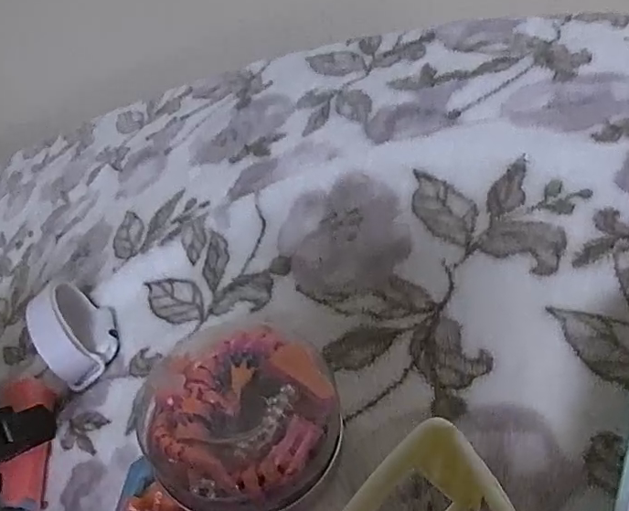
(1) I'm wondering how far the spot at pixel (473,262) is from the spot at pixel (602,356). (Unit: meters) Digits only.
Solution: 0.065
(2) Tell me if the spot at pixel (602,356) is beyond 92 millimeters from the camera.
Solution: yes
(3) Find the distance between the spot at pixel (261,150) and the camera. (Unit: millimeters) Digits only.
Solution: 337
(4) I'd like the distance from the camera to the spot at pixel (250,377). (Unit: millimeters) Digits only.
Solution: 182
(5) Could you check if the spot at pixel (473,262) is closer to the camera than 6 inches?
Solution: no
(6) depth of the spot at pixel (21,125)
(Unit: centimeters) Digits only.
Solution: 63.6
